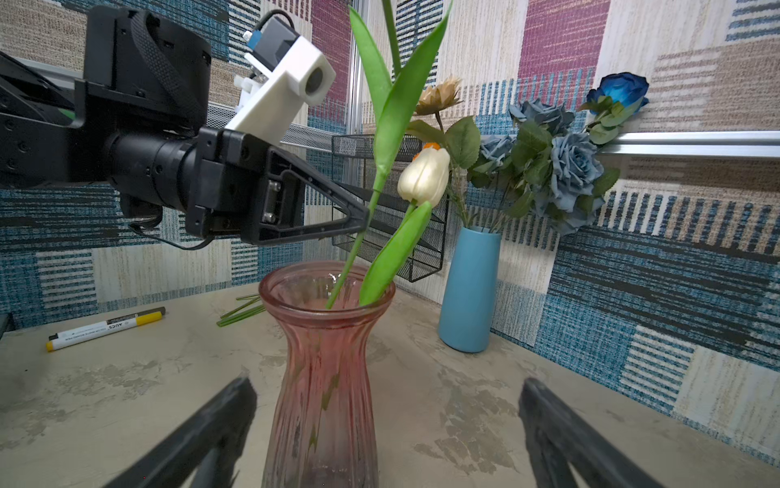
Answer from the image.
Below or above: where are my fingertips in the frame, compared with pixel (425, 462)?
above
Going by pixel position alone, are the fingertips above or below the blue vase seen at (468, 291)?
below
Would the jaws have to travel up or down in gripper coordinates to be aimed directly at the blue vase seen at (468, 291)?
down
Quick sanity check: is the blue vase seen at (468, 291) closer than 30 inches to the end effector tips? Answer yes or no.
yes
